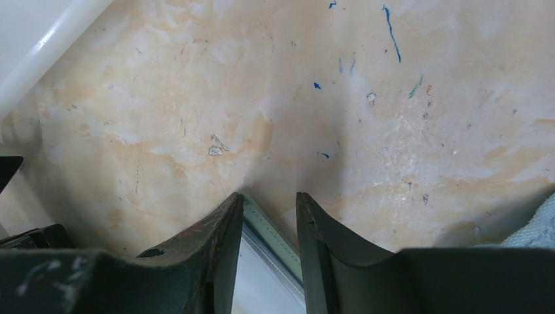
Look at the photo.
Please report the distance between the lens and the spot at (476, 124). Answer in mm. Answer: 126 mm.
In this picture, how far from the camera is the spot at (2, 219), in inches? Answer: 7.9 in.
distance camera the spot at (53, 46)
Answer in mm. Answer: 123 mm.
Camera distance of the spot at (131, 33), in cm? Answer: 14.6 cm.
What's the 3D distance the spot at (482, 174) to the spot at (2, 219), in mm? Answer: 303 mm.
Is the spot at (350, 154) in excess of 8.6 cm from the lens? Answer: Yes.
